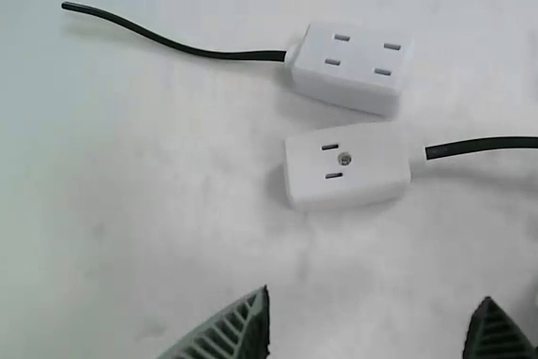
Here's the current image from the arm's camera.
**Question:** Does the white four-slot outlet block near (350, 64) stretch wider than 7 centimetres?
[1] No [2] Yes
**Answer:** 1

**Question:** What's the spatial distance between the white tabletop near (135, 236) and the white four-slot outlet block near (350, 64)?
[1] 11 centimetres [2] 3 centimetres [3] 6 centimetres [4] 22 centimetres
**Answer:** 1

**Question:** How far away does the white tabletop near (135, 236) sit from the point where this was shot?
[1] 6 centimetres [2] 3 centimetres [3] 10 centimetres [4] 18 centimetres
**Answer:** 4

